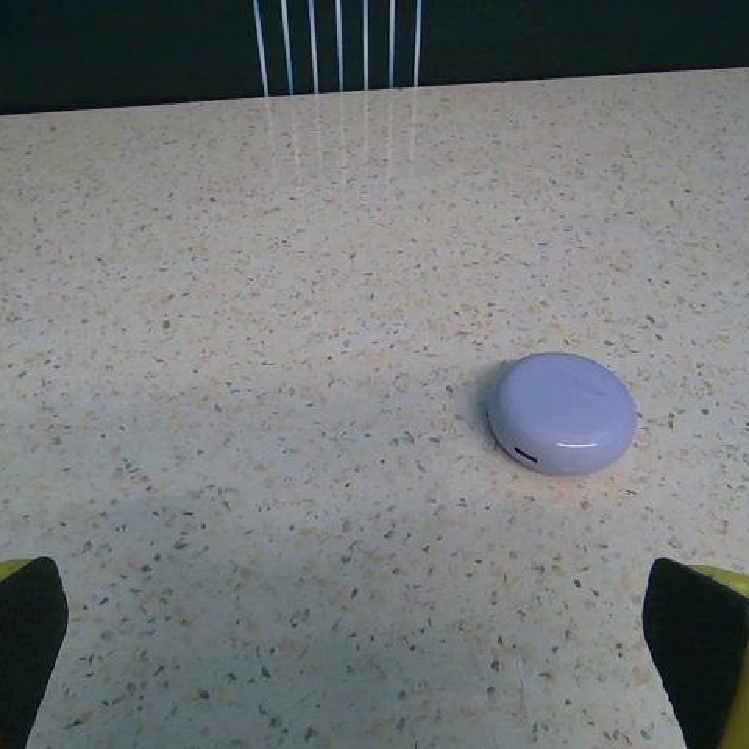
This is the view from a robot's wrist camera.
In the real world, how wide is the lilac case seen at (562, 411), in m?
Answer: 0.050 m.
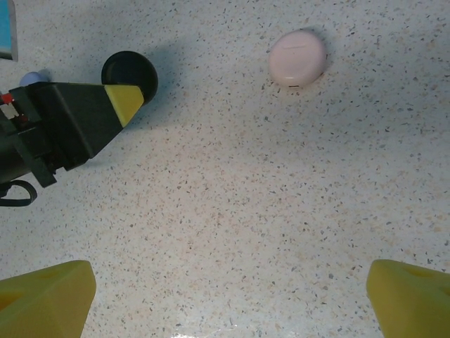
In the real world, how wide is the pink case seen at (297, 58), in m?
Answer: 0.049 m.
